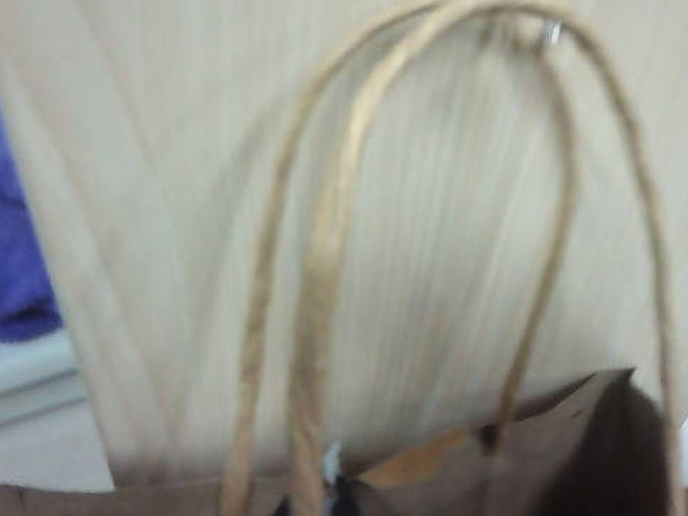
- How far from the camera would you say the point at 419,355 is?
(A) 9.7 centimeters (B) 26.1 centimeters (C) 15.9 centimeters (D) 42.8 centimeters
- (C)
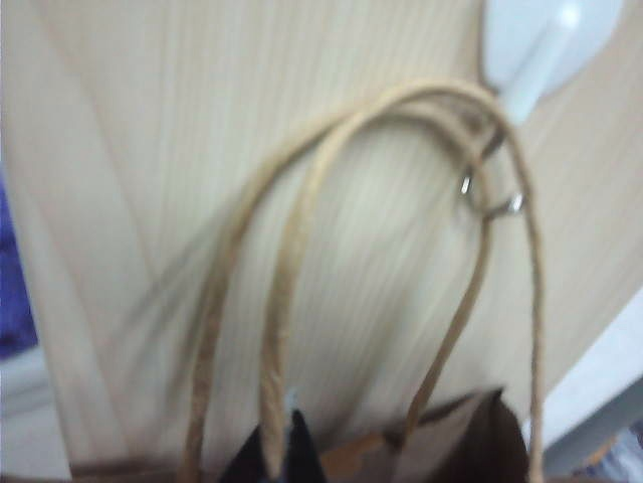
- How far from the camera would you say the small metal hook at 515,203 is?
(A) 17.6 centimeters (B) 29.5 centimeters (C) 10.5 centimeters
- (C)
